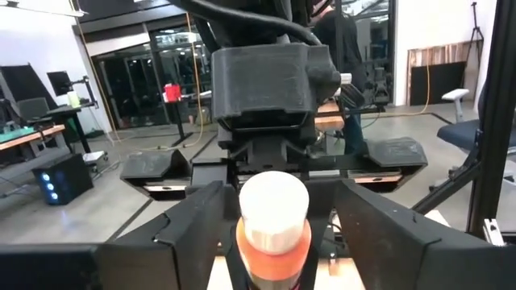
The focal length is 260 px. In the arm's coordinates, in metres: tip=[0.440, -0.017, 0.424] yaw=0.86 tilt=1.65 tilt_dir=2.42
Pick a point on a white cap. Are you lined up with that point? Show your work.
White cap: pixel (275, 200)
Where the gripper would land if it went straight down: (283, 193)
Error right in the picture ≈ -0.005 m
Error up in the picture ≈ -0.013 m
Picture right, in the arm's axes = (cos(yaw), sin(yaw)) = (cos(0.86), sin(0.86)) = (0.652, 0.758)
Picture up, in the arm's axes = (-sin(yaw), cos(yaw)) = (-0.758, 0.652)
Move = error right · picture right + error up · picture up = -0.005 · (0.652, 0.758) + (-0.013) · (-0.758, 0.652) = (0.007, -0.012) m
New position = tip + move = (0.440, -0.017) + (0.007, -0.012) = (0.447, -0.029) m
Distance to move = √(0.007² + (-0.012)²) = 0.014 m
Lined up (within 0.02 m)? 0.014 < 0.02, so yes
